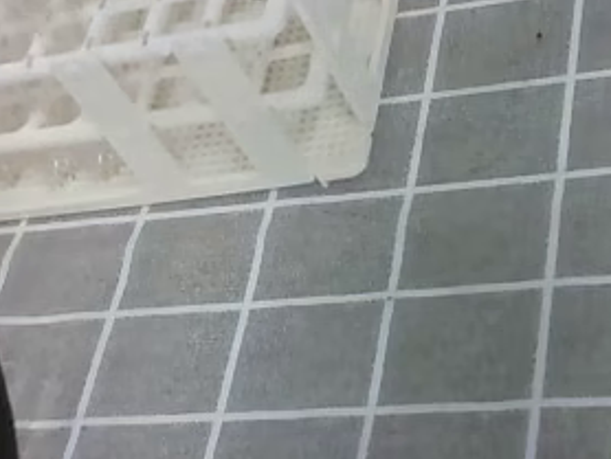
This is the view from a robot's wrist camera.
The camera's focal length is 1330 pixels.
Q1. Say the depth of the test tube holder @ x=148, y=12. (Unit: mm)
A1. 388 mm

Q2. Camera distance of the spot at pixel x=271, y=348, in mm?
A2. 383 mm

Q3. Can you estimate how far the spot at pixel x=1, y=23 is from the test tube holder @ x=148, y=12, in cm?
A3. 4.8 cm

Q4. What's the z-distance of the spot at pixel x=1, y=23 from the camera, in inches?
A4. 16.0 in

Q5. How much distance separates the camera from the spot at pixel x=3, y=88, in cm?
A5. 40.5 cm

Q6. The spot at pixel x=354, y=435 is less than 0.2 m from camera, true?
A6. Nope

